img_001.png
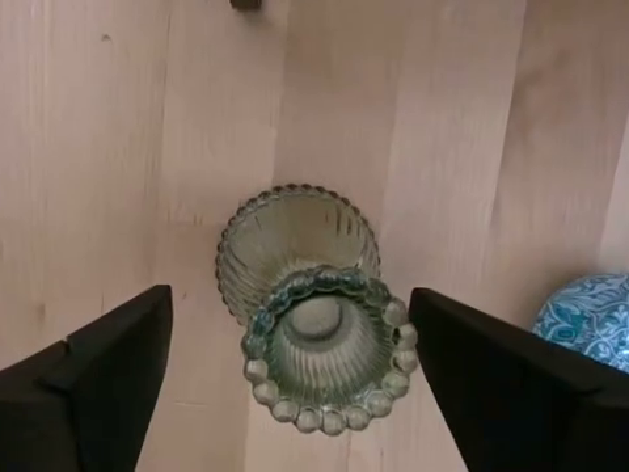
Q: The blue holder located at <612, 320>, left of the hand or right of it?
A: Right.
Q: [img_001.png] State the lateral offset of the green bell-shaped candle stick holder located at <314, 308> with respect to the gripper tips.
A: Right by 0.4 cm.
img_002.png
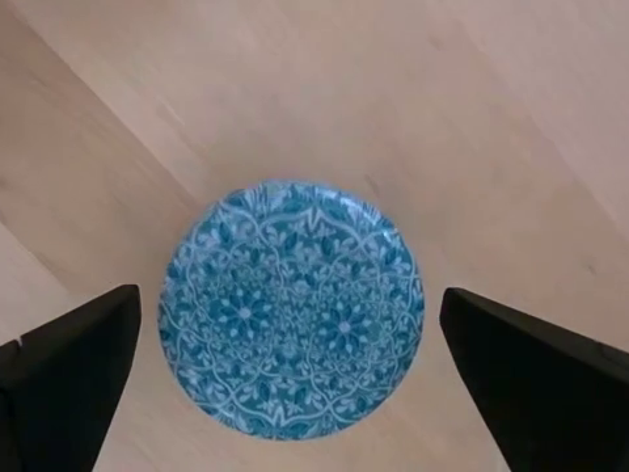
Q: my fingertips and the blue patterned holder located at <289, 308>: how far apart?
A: 1.4 cm.
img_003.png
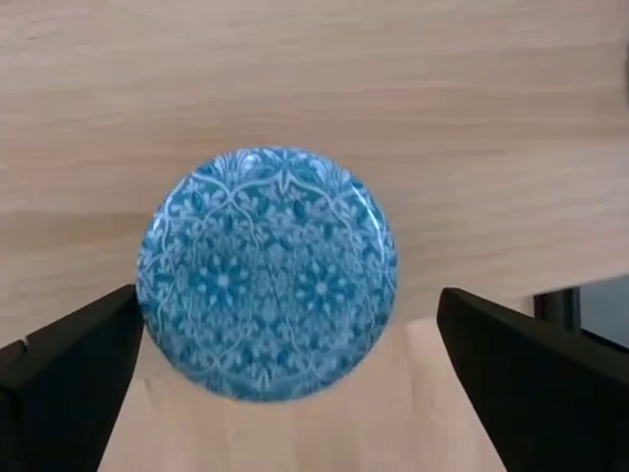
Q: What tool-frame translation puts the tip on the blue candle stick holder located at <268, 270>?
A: Left by 0.8 cm; up by 1.5 cm; back by 0.8 cm.
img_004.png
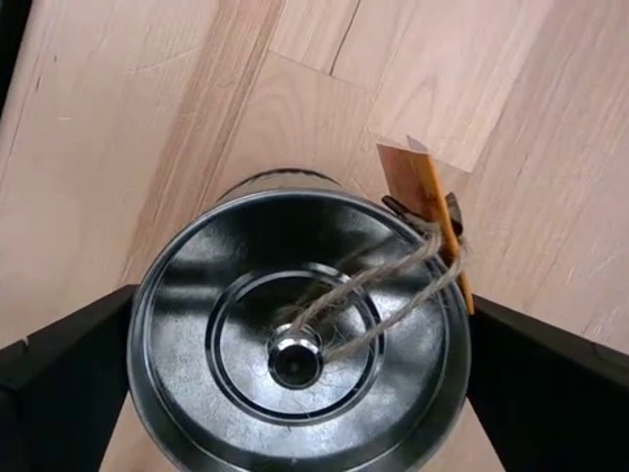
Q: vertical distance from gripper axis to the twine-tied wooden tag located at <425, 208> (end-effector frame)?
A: Up by 2.6 cm.
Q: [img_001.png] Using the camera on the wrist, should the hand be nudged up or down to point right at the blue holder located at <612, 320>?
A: Down.
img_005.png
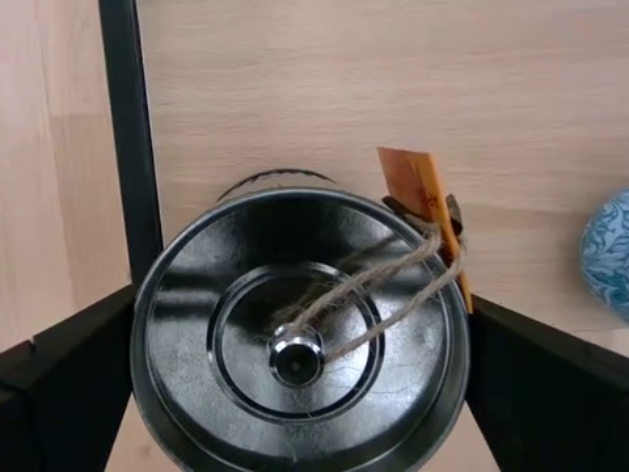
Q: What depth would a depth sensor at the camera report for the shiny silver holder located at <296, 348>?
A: 8.3 cm.
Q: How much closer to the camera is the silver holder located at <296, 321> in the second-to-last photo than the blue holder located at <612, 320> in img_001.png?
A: 6.1 cm.
